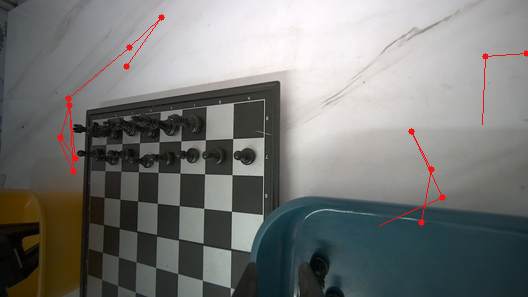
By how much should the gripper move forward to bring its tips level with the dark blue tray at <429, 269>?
roughly 4.2 centimetres
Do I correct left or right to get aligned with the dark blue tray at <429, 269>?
right
